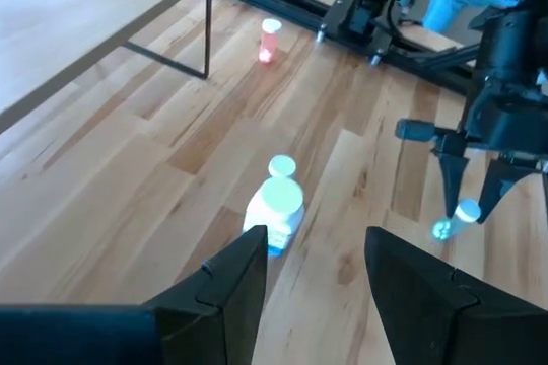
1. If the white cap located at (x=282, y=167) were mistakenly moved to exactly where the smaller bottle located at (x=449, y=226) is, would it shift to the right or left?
right
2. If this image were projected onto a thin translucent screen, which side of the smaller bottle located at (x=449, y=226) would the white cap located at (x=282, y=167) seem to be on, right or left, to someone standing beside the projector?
left
